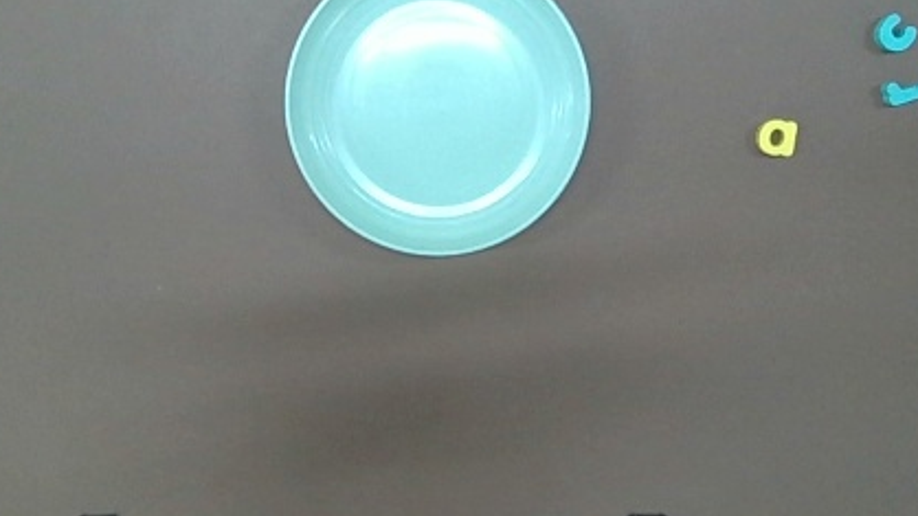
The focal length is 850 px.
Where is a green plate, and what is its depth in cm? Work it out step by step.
Pixel: (435, 71)
Edge pixels: (286, 103), (589, 103)
Size in pixels = 589 − 286 = 303 px
Real size ≈ 19.7 cm
Distance from the camera = focal length × real size / size in pixels = 850 × 19.7 / 303 = 55.3 cm
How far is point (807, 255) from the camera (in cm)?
59.2
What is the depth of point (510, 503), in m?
0.61
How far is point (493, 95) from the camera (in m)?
0.57
